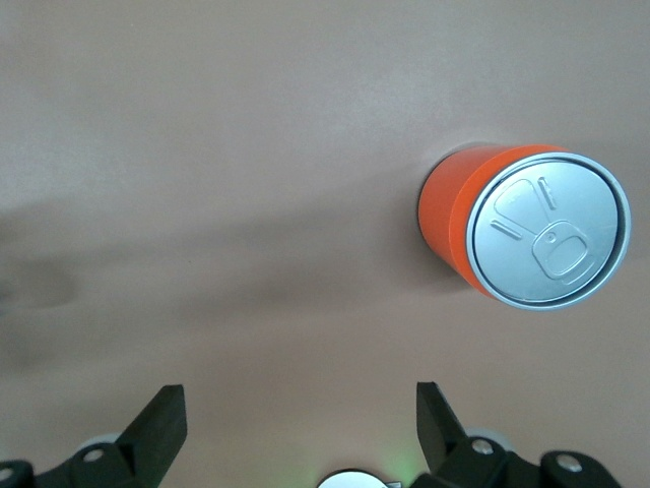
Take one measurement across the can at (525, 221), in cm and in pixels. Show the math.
Real size ≈ 17.0 cm
Endpoints: (525, 145), (525, 308)
Size in pixels = 308 - 145 = 163 px
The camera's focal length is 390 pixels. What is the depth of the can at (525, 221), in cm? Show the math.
Distance = focal length * real size / size in pixels = 390 * 17.0 / 163 = 40.7 cm
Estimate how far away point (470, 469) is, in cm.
9.6
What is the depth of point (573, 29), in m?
0.536
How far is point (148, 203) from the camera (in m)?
0.607
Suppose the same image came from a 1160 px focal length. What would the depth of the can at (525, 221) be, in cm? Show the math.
Distance = focal length * real size / size in pixels = 1160 * 17.0 / 163 = 121.0 cm
